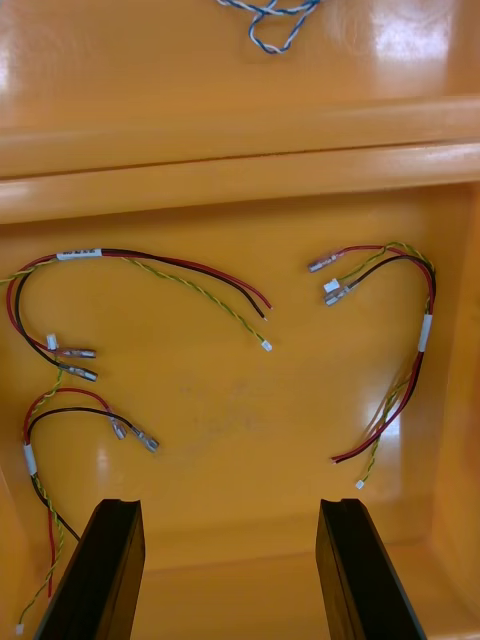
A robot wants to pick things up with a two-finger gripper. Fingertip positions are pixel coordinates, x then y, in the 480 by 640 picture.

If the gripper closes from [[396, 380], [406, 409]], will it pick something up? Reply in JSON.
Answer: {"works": false, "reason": "slips"}

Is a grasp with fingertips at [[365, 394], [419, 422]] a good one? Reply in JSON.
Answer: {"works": true}

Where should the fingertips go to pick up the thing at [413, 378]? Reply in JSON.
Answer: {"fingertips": [[384, 389], [420, 399]]}

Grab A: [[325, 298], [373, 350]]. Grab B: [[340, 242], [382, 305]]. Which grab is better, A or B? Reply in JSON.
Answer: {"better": "B", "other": "slips"}

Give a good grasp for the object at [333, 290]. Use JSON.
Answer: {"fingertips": [[366, 243], [378, 291]]}

